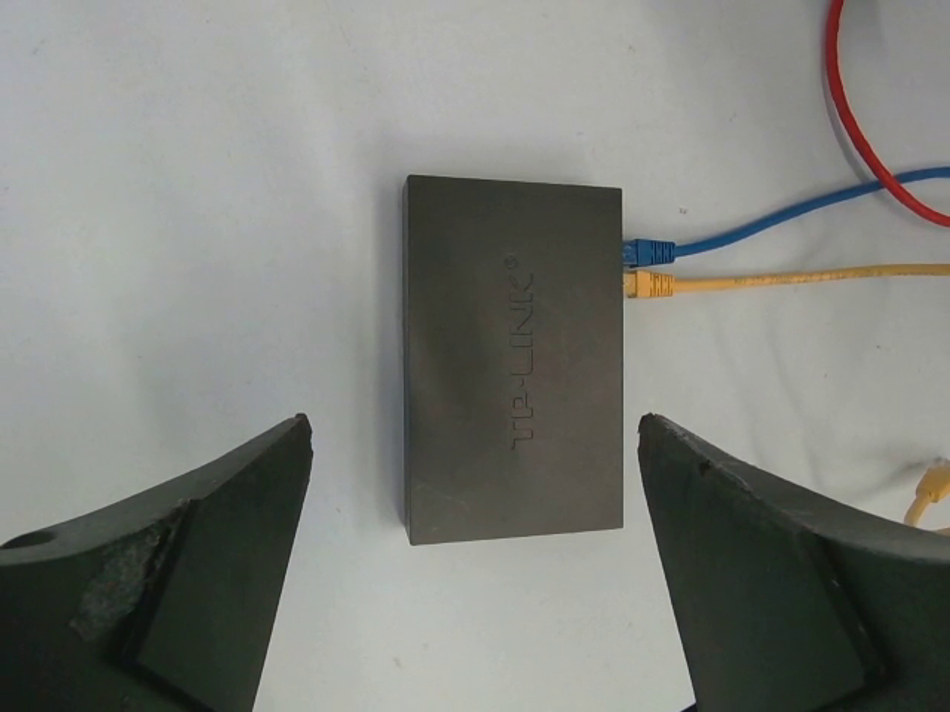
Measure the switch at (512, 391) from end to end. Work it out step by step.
Real size: about 15.7 cm
Edges: (512, 181), (512, 536)
Apparent size = 536 - 181 = 355 px
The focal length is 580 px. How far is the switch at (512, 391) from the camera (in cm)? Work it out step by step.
Depth = focal length * real size / apparent size = 580 * 15.7 / 355 = 25.7 cm
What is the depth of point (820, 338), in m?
0.321
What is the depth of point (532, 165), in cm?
28.3
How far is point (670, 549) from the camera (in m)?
0.126
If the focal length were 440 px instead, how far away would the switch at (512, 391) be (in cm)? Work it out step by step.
Depth = focal length * real size / apparent size = 440 * 15.7 / 355 = 19.5 cm
